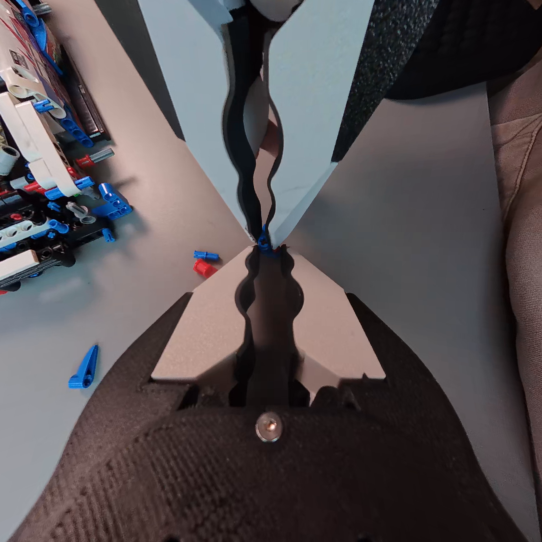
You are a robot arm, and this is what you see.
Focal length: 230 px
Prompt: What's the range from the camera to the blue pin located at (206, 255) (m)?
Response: It's roughly 0.15 m from the lens.

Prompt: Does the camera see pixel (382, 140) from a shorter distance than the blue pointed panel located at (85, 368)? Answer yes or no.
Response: no

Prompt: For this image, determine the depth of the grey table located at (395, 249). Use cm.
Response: 16 cm.

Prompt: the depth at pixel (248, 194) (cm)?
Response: Roughly 11 cm from the viewpoint.

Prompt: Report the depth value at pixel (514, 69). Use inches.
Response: 8 in, roughly.

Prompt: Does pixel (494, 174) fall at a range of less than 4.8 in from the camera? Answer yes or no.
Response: no

